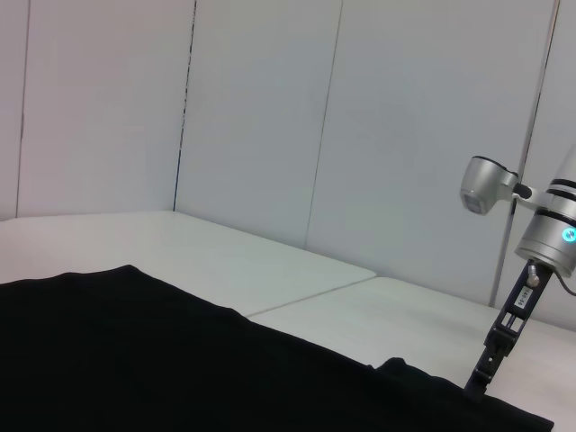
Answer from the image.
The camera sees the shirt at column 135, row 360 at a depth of 538 mm.
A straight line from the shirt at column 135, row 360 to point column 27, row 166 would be 632 mm long.
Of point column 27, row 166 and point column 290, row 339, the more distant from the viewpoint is point column 27, row 166.
